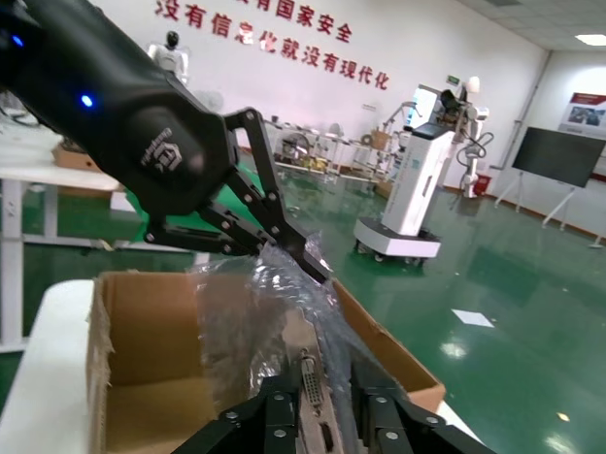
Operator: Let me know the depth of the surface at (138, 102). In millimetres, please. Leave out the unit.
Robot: 223
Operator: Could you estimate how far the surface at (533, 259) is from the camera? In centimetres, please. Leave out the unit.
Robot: 468.3
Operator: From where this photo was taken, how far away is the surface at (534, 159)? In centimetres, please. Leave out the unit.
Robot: 692.1
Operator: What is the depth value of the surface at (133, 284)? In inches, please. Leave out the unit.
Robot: 17.4
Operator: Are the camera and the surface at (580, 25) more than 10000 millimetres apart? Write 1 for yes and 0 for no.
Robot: 0
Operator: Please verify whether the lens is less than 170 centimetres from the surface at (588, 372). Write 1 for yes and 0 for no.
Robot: 0
